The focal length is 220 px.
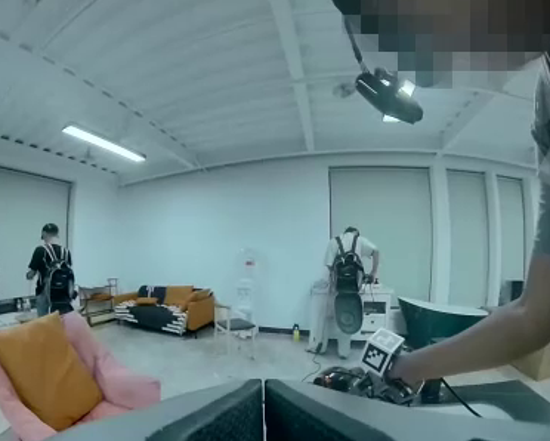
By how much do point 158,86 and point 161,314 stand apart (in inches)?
114.79

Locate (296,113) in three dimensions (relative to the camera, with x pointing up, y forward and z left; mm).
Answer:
(1320, 2716, -265)

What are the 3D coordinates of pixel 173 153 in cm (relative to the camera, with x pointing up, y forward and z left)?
(103.6, 314.9, 146.3)

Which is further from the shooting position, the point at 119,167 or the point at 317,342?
the point at 119,167

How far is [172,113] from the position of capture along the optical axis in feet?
8.31

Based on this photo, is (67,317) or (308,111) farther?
(308,111)

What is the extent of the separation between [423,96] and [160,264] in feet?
15.00

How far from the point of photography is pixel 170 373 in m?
1.75

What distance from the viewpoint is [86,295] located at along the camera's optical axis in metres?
3.04

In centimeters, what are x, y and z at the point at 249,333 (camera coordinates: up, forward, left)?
(-163.9, 294.4, 37.4)

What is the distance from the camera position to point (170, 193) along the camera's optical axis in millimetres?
3935

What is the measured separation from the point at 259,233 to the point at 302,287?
107.0 centimetres

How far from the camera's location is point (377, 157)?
3.32 metres

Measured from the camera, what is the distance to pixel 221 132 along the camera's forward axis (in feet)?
10.16

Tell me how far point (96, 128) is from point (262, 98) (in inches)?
83.87

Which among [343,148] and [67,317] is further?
[343,148]

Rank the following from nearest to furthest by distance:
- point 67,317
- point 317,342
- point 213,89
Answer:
point 67,317
point 213,89
point 317,342

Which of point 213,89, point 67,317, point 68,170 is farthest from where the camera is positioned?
point 68,170

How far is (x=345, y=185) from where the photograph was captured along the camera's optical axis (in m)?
3.43

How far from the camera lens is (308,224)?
3351 mm

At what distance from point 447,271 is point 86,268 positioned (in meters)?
6.00

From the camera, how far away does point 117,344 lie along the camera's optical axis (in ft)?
7.52

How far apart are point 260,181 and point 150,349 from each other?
115.53 inches
